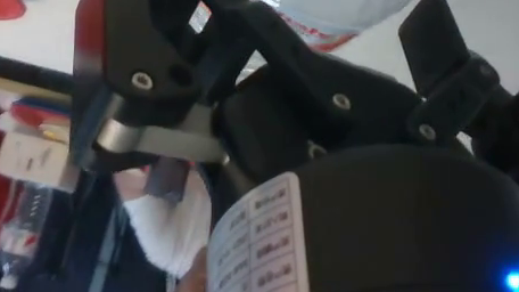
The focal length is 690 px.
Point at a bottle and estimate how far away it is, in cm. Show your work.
Position in the image: (19, 236)
Opposite edges: (0, 230), (37, 241)
Size in pixels = sqrt((37 - 0)^2 + (241 - 230)^2) = 39 px
Real size ≈ 8.9 cm
Depth = focal length * real size / size in pixels = 690 * 8.9 / 39 = 157.5 cm
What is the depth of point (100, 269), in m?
4.65
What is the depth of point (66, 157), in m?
1.54
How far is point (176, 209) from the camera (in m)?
2.01
